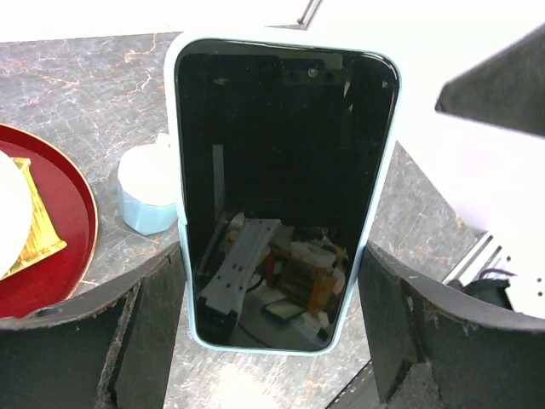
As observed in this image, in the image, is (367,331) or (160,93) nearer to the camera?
(367,331)

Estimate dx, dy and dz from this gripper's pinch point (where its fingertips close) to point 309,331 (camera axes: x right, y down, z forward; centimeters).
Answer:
(1.7, 4.0, 0.6)

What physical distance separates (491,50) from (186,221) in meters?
0.755

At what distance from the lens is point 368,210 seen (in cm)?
12.4

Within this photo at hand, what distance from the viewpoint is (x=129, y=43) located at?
60.8 cm

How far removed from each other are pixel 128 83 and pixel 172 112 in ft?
1.759

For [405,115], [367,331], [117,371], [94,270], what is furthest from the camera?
[405,115]

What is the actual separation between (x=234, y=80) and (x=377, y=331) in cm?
9.6

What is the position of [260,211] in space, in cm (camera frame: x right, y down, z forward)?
(-0.7, 0.2, 12.7)

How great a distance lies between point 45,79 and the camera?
504 mm

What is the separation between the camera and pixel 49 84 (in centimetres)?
50.3

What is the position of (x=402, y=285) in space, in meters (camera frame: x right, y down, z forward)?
(0.035, 0.023, 0.094)

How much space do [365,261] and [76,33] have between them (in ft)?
2.179

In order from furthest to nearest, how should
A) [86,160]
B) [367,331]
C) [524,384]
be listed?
[86,160] > [367,331] > [524,384]

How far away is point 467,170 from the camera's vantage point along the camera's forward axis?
2.480ft

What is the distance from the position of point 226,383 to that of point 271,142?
385 mm

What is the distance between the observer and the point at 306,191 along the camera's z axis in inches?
4.81

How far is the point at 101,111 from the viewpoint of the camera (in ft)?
1.698

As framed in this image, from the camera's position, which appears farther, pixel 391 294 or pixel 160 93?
pixel 160 93

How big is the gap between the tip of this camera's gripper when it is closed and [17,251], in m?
0.310

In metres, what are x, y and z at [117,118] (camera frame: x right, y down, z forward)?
(-0.252, -0.137, 0.523)

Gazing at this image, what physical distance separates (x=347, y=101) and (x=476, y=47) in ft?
2.391

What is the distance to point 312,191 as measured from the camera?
0.400 ft

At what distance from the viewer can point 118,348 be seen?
80 millimetres

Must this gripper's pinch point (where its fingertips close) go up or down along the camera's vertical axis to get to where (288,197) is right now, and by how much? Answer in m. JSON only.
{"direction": "up", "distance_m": 0.022}

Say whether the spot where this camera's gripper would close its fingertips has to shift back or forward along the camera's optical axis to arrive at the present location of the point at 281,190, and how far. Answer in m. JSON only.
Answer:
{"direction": "back", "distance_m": 0.027}
